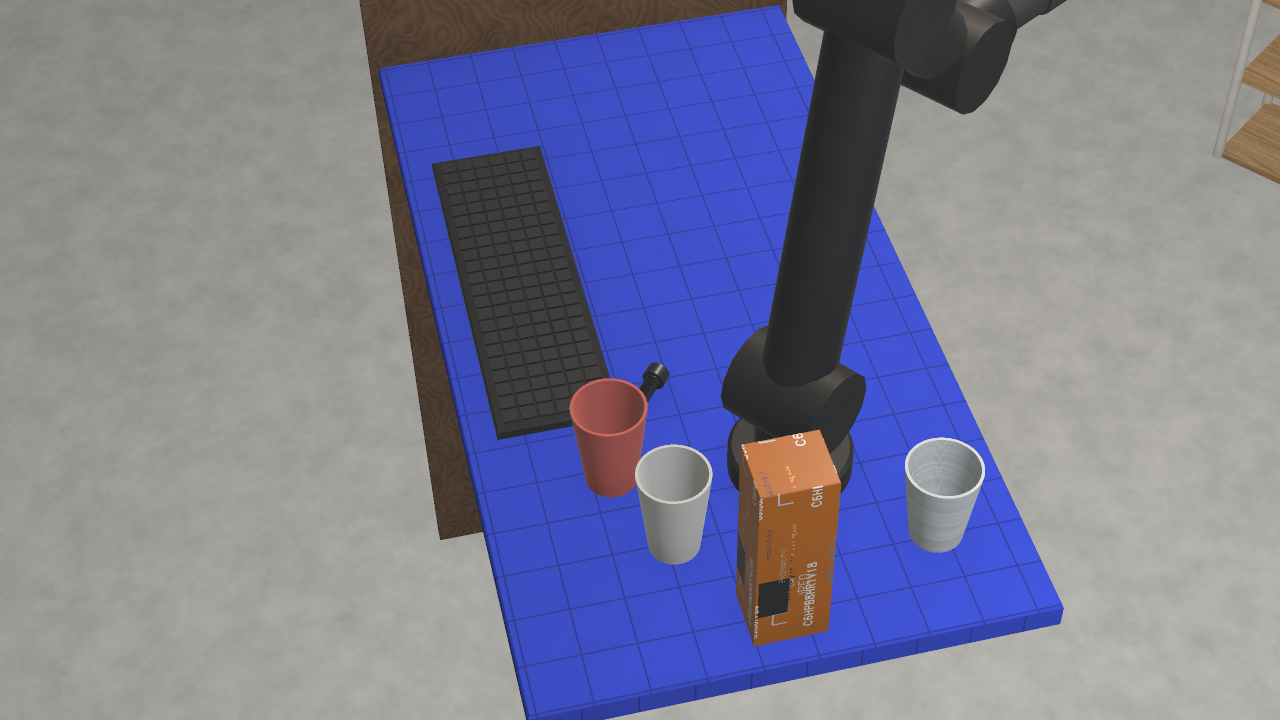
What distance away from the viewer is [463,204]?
2258 mm

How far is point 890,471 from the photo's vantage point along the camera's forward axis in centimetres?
199.2

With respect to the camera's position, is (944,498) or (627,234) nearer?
(944,498)

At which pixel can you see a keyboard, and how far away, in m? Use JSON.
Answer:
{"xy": [519, 288], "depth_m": 2.160}

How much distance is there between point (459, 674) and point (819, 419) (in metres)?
1.264

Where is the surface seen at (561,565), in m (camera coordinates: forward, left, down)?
(1.917, 0.077, 0.200)

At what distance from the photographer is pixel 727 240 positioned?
2.230 metres

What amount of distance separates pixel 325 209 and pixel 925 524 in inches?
80.58

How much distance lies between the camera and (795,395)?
6.113 ft

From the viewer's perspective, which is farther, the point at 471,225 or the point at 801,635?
the point at 471,225

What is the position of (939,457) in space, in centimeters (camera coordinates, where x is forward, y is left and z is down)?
(190.6, -29.0, 9.4)

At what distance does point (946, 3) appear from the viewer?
164.7cm

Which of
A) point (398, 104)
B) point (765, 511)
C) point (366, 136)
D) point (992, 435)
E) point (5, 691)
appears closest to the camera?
point (765, 511)

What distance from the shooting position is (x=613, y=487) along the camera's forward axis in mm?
1961

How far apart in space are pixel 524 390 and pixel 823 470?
45.0cm

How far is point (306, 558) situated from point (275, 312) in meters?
0.565

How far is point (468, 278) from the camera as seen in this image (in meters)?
2.171

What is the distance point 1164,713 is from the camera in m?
2.898
